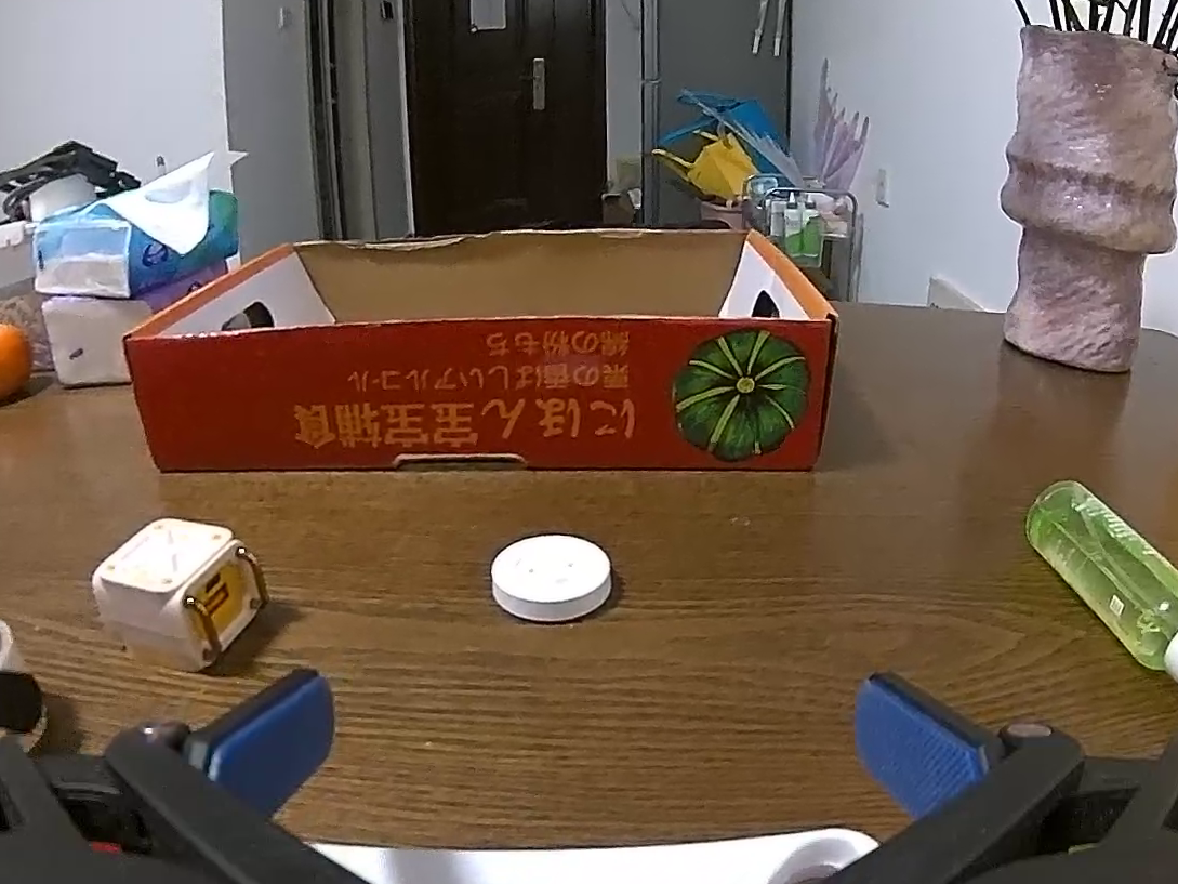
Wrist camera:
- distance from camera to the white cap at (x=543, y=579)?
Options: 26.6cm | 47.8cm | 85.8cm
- 26.6cm
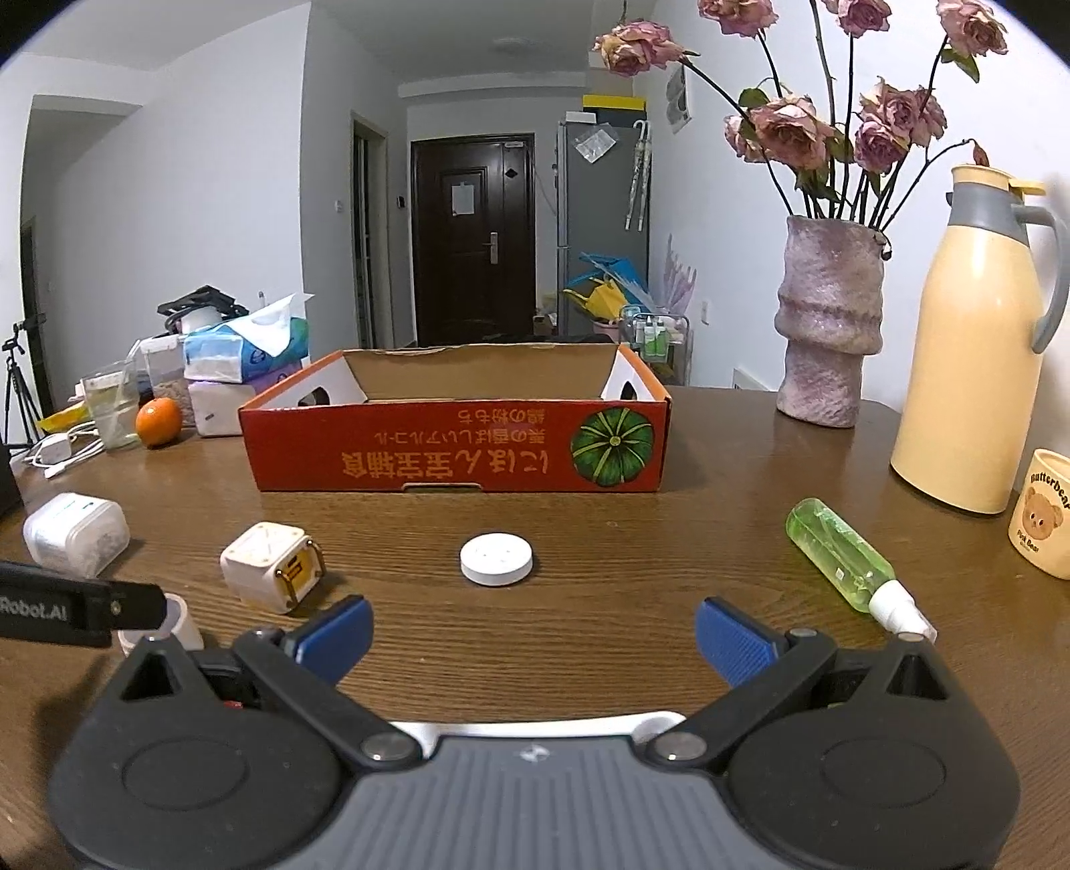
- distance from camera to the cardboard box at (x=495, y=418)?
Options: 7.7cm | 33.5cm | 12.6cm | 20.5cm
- 33.5cm
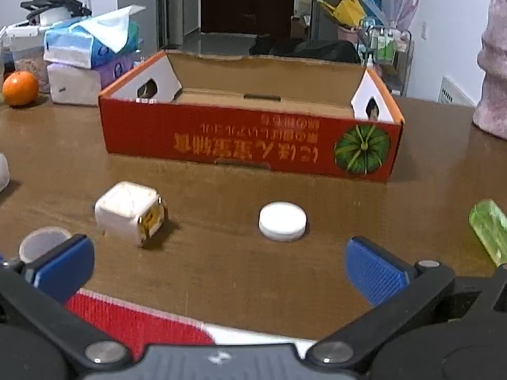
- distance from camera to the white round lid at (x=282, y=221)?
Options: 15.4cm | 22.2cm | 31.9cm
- 31.9cm
